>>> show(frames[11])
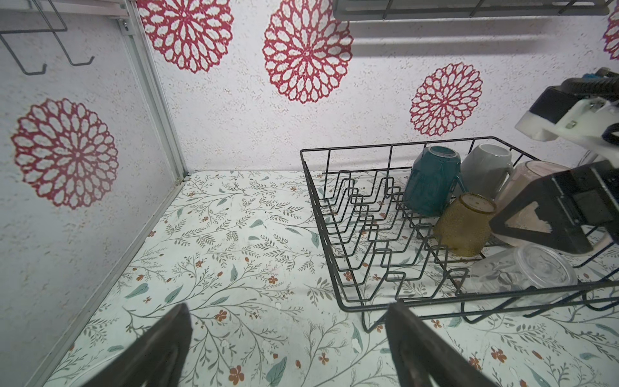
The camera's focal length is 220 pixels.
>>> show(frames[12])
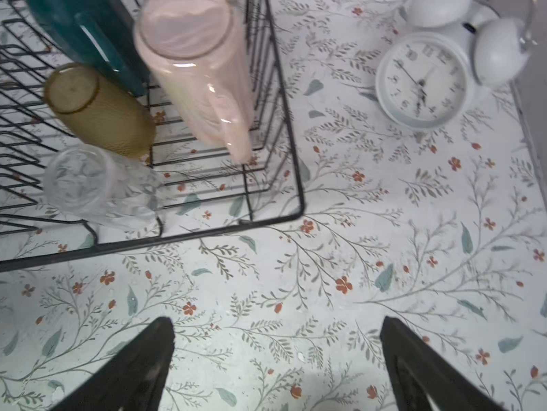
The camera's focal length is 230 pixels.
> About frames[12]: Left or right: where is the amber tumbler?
left
